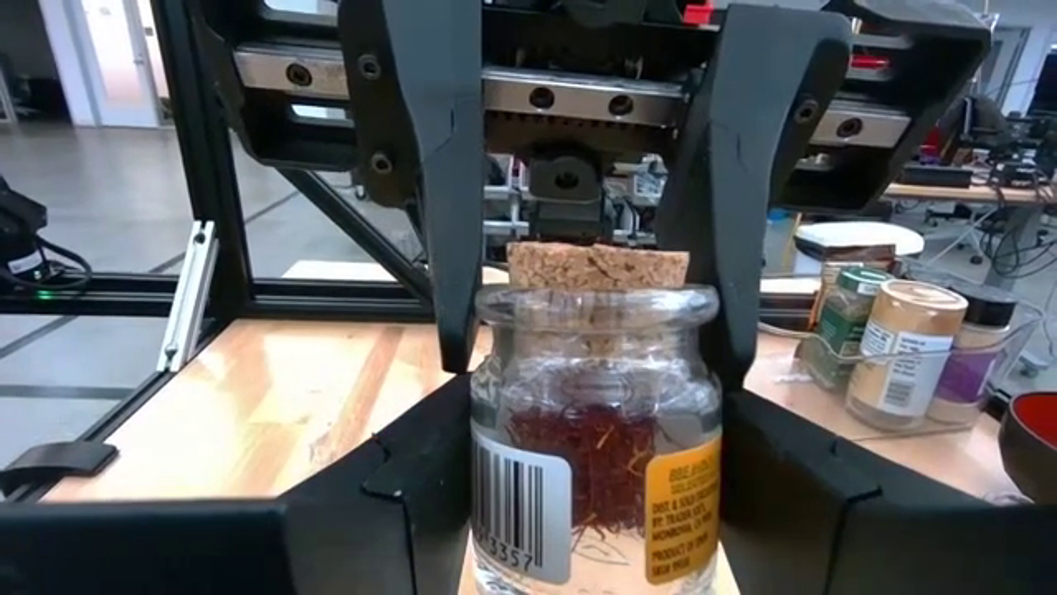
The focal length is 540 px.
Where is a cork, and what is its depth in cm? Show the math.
Pixel: (597, 268)
Endpoints: (508, 263), (685, 271)
Size in the image = √((685 - 508)² + (271 - 263)²) = 177 px
True size ≈ 2.8 cm
Distance from the camera = focal length × true size / size in the image = 540 × 2.8 / 177 = 8.5 cm
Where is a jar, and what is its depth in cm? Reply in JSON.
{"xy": [598, 447], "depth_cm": 7.2}
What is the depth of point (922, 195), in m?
1.99
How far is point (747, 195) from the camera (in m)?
0.10
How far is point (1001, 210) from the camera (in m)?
2.33
